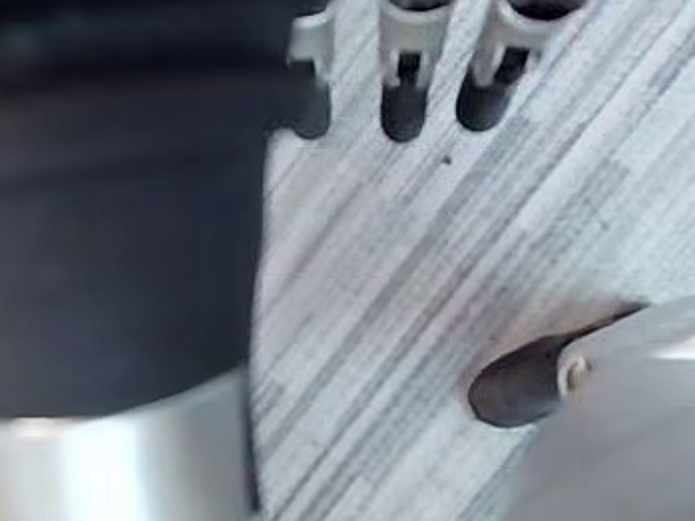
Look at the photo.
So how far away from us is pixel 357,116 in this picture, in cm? 63.8
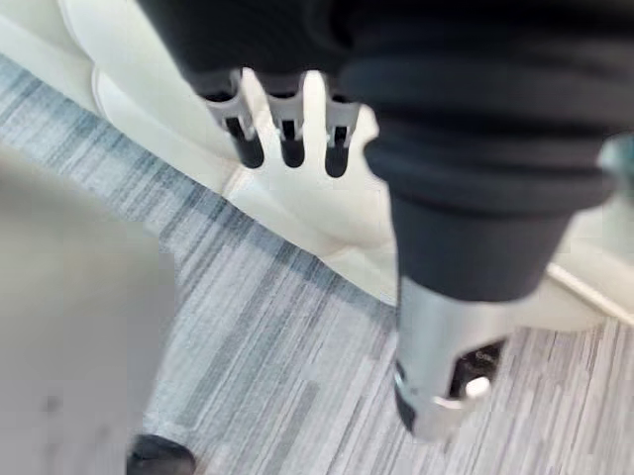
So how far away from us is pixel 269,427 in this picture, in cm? 52.4
